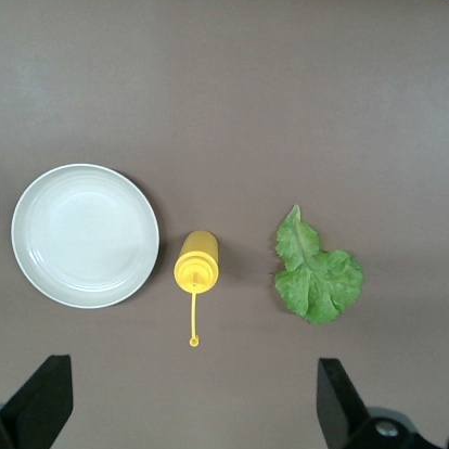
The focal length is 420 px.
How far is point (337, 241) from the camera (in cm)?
59.2
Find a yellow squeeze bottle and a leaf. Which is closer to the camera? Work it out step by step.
Yellow squeeze bottle: at (195, 270), depth ≈ 44.0 cm
Leaf: at (321, 281), depth ≈ 58.7 cm
Depths: 44.0 < 58.7
Closer to the camera: yellow squeeze bottle
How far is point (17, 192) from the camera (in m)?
0.58
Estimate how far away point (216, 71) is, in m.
0.56
